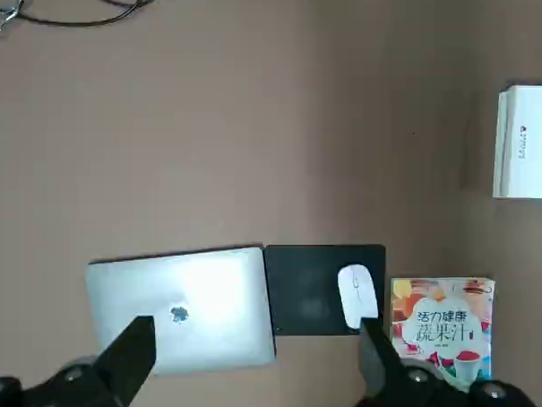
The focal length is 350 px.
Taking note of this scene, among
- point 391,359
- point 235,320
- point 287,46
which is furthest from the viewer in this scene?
point 235,320

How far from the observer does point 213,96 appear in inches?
22.39

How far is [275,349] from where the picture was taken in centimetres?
61.3

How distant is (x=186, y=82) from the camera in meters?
0.567

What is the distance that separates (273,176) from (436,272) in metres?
0.330

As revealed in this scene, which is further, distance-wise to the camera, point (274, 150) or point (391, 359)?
point (274, 150)

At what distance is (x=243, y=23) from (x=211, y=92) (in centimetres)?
11.9

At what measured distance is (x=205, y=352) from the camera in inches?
23.95

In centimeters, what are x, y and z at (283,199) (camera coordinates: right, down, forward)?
(2.1, -0.7, 58.5)

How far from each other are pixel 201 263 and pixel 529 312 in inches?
23.10

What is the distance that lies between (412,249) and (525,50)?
0.369 m

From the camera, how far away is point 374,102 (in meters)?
0.565

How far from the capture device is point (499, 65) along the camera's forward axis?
1.823 feet

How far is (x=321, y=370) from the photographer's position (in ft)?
2.024

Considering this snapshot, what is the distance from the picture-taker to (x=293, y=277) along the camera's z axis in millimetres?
597

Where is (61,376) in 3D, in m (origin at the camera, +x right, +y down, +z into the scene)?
(-0.058, 0.048, 0.096)

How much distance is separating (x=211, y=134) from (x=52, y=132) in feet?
0.865

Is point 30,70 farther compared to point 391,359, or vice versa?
point 30,70

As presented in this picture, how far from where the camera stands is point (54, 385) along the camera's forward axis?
0.307 feet

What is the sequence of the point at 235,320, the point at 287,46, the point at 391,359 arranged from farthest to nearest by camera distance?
the point at 235,320, the point at 287,46, the point at 391,359

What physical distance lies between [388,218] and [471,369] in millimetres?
305

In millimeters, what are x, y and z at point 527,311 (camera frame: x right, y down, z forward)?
(457, 193, 602)

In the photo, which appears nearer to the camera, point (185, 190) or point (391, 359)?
point (391, 359)
